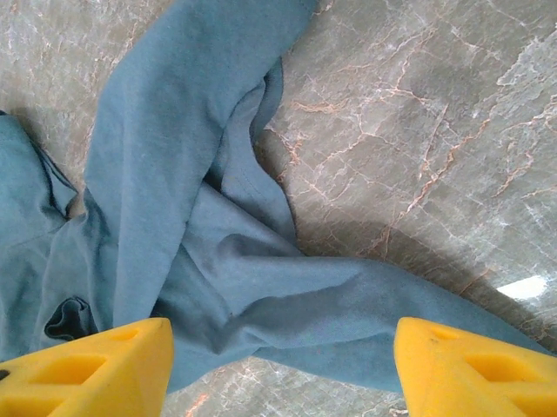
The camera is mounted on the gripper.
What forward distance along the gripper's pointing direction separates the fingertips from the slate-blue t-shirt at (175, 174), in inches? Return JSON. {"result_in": 4.5}
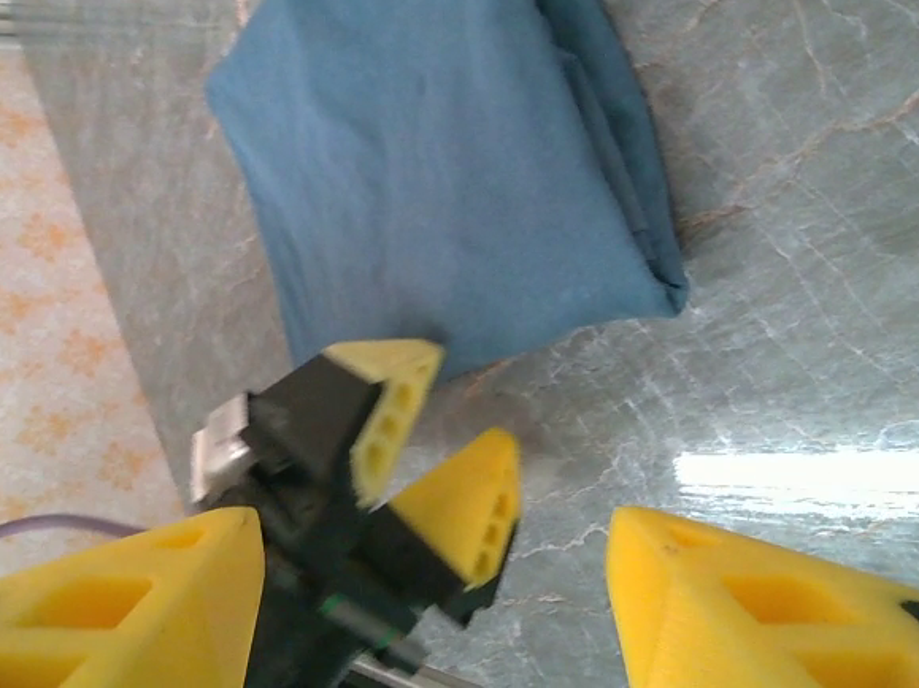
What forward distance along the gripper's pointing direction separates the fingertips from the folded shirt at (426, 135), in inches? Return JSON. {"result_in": 7.5}
